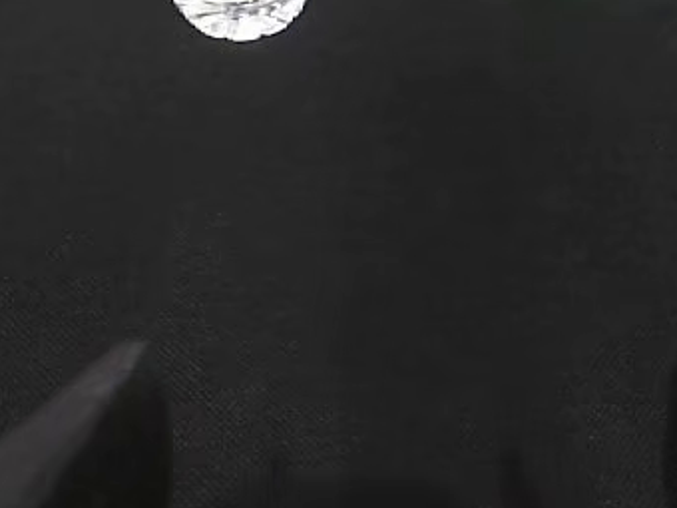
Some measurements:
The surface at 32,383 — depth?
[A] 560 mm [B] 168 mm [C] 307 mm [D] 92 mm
[C]
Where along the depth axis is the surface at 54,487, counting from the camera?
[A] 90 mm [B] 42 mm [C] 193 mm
[A]
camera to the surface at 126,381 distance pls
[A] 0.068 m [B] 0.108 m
[B]
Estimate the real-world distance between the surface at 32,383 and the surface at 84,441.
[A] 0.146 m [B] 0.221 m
[B]
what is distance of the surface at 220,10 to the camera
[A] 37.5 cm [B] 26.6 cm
[A]
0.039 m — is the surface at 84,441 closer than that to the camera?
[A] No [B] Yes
[A]
